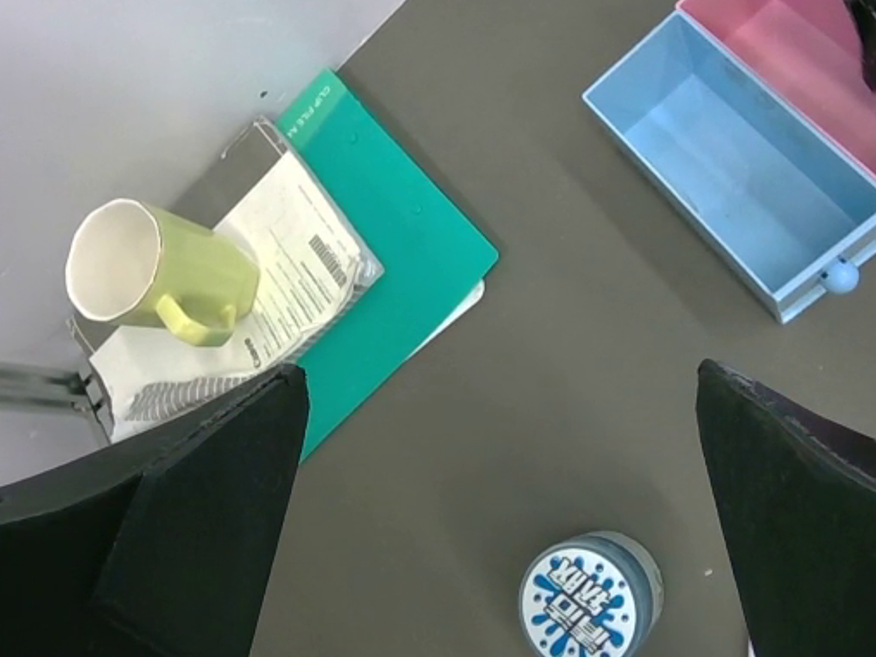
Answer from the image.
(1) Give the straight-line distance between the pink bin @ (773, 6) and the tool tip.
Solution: I estimate 40 cm.
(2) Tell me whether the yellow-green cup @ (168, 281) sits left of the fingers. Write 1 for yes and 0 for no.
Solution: 1
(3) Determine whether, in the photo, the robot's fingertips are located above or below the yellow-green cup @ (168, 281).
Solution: In the photo, the robot's fingertips are below the yellow-green cup @ (168, 281).
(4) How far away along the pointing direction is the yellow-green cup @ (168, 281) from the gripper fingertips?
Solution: The yellow-green cup @ (168, 281): 20 cm.
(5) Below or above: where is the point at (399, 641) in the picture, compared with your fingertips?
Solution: The point at (399, 641) appears below the fingertips in the picture.
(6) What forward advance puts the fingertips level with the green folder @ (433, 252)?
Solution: 25 cm in the pointing direction.
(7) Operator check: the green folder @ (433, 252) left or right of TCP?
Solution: I'm going with left.
